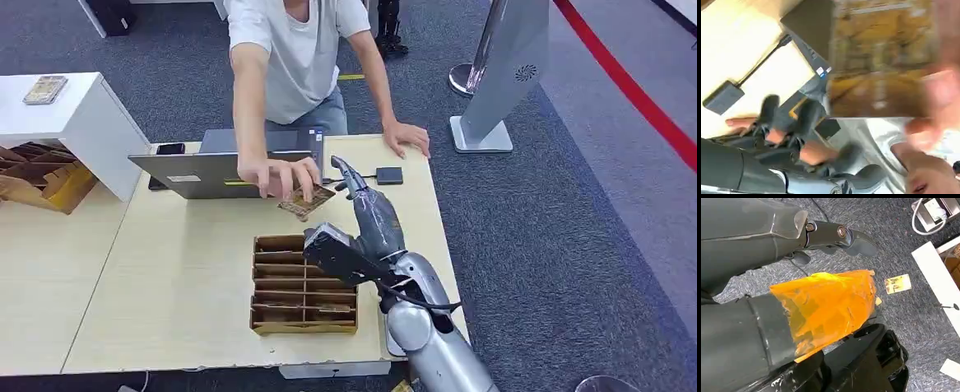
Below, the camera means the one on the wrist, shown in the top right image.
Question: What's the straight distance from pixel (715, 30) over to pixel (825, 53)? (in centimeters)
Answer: ~19.3 cm.

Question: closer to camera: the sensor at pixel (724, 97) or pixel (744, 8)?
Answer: Pixel (744, 8).

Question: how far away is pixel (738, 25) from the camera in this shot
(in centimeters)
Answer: ~40.5 cm.

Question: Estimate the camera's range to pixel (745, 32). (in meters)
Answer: ~0.424 m.

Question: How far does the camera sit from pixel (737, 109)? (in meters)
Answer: ~0.535 m.

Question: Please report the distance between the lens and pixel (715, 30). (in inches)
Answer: ~15.2 in.

